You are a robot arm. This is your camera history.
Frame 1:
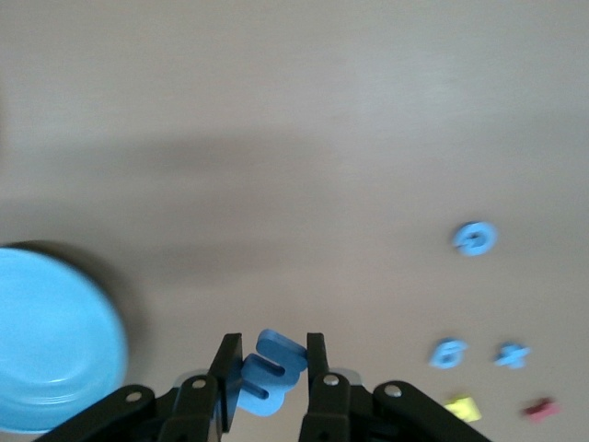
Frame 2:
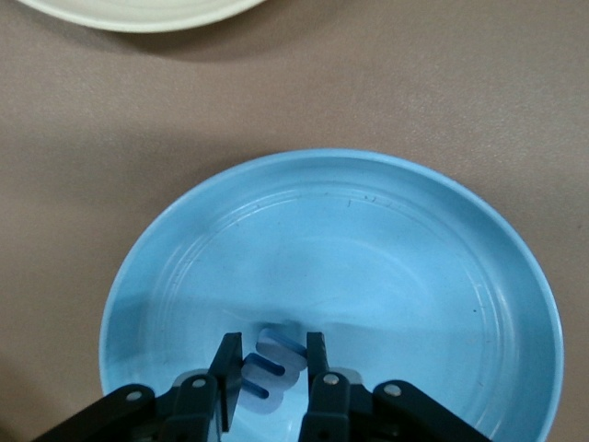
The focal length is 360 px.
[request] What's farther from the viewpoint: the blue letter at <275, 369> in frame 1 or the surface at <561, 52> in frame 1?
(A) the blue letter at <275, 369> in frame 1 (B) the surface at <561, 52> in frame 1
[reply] B
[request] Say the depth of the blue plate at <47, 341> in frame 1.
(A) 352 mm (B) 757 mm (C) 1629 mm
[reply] A
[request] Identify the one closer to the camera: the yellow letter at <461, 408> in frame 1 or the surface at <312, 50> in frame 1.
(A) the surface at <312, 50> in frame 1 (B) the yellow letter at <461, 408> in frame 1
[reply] A
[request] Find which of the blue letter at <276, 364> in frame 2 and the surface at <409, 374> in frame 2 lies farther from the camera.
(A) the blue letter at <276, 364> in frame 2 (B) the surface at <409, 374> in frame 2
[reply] B
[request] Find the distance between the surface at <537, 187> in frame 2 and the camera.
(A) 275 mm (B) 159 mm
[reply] B
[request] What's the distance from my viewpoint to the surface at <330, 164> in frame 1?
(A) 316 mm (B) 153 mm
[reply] A
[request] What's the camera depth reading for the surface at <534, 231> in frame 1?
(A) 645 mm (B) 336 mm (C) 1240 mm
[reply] B
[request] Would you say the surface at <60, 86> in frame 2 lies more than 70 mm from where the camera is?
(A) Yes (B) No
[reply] A
